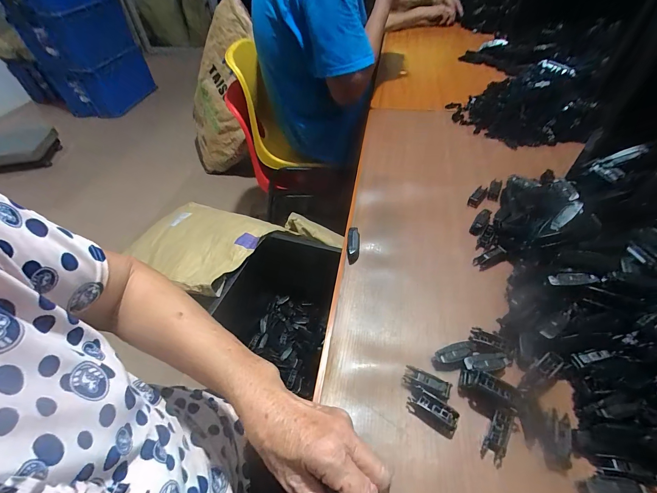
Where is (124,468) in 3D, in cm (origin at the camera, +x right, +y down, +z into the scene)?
(-16.2, 17.7, 24.0)

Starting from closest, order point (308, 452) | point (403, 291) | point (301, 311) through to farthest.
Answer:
point (308, 452) < point (403, 291) < point (301, 311)

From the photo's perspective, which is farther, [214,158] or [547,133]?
[214,158]

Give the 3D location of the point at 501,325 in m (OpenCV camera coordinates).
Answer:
(0.206, 0.094, 0.360)

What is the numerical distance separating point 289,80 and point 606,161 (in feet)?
2.311

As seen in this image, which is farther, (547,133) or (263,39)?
(263,39)

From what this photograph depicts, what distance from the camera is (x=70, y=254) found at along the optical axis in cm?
25.4

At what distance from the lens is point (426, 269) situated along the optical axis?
439 mm

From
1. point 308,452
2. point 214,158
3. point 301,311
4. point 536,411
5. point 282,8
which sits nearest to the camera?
point 308,452

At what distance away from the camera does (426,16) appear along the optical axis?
5.036ft

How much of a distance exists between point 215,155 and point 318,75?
0.998 m

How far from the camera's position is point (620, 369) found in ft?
0.968

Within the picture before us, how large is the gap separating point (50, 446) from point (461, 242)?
49.4 centimetres

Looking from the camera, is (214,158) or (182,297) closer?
(182,297)

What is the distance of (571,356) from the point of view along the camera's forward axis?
0.322 meters

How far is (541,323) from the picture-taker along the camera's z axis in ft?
1.128

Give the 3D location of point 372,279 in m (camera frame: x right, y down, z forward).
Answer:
(0.063, 0.048, 0.434)

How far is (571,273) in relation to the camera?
0.360 m

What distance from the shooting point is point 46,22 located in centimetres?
179.8

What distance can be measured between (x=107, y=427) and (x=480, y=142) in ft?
2.638

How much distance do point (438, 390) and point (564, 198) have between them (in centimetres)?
35.1

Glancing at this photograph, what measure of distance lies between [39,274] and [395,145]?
2.266ft

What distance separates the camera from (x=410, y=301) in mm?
404
